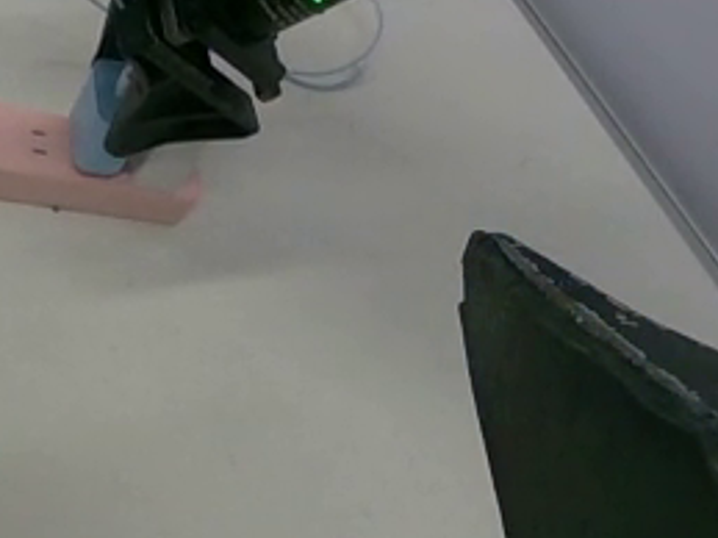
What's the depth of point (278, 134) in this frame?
69.4 cm
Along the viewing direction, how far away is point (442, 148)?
78.0 cm
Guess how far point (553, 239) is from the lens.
79.0 cm
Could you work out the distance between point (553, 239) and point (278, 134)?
21.8 cm
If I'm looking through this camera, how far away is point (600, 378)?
10.4 cm
